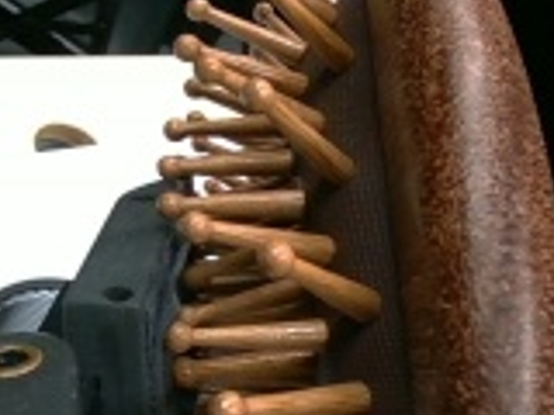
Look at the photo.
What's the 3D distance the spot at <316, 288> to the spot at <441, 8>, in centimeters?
roughly 3.3 centimeters

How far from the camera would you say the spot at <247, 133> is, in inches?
roughly 4.4 inches

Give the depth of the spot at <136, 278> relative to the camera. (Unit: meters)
roughly 0.086 meters

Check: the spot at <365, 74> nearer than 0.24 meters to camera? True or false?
true

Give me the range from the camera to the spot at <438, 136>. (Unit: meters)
roughly 0.074 meters

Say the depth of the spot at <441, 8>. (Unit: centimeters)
roughly 8.0 centimeters

